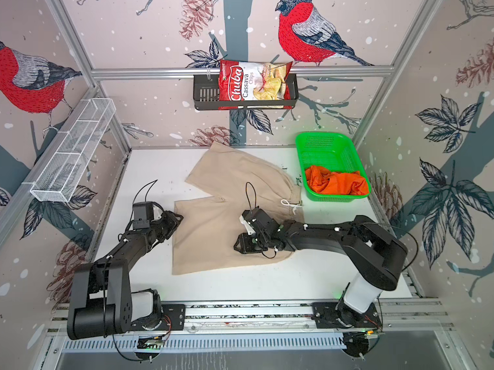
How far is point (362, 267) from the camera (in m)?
0.468
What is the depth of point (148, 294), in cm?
63.9
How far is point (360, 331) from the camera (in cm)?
72.3
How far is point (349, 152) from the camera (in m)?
1.110
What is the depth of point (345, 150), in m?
1.144
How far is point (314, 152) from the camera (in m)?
1.192
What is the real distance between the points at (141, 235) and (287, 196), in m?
0.615
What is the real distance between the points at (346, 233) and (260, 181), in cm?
58.0
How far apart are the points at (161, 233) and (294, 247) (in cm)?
42.3
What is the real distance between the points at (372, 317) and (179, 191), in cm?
81.6
